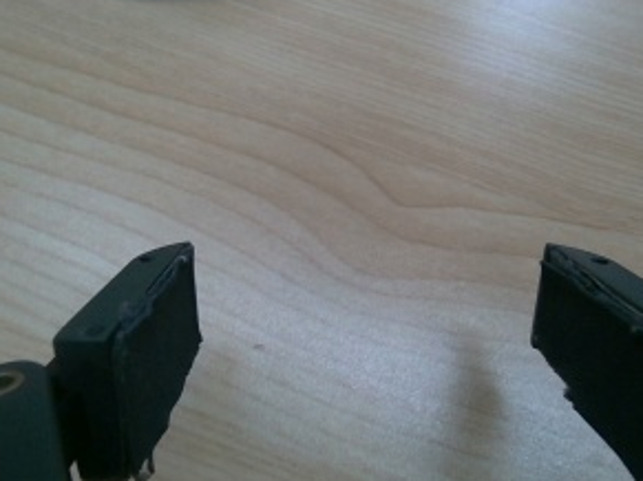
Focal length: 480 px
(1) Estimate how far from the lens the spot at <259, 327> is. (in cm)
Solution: 12.3 cm.
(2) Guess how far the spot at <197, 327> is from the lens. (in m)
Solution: 0.096 m.
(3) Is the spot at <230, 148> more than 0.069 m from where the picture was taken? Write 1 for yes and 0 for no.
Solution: 1
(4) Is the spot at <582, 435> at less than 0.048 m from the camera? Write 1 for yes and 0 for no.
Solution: 0
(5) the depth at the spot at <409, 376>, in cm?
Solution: 11.8 cm.
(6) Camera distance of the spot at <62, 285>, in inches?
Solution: 5.0 in.
